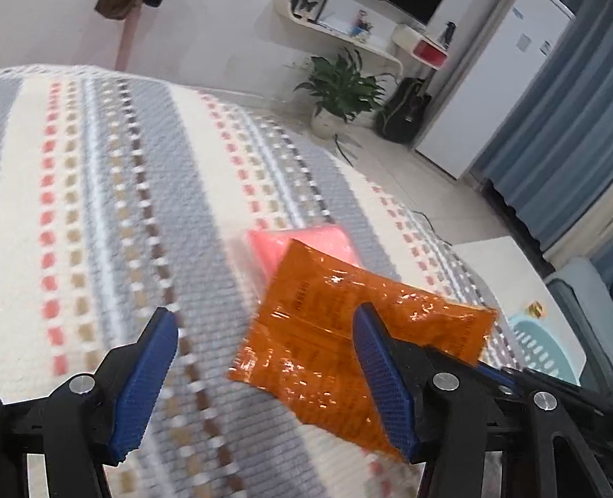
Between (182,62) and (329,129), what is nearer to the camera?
(182,62)

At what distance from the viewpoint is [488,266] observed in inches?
43.68

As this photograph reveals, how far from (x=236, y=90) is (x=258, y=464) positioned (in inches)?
75.37

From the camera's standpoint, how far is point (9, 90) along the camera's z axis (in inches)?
6.66

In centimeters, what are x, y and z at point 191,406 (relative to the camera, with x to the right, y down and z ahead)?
(-4.6, 6.6, 13.3)

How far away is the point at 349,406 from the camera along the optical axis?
0.500ft

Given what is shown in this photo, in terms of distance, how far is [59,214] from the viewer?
0.485ft

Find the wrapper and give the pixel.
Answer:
(344,351)

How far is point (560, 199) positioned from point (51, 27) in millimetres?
3229

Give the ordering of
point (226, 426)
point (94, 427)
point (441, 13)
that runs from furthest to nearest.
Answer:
point (441, 13) > point (226, 426) > point (94, 427)

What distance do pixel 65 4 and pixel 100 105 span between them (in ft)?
4.67

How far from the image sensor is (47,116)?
172 mm

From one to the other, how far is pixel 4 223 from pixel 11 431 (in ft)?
0.40

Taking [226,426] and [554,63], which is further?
[554,63]

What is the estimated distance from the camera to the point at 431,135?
2.46m

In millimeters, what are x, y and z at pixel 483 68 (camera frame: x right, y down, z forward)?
(1268, -1205, 2036)

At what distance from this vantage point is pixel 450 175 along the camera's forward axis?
2.60 m

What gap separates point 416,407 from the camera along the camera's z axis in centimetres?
7.6
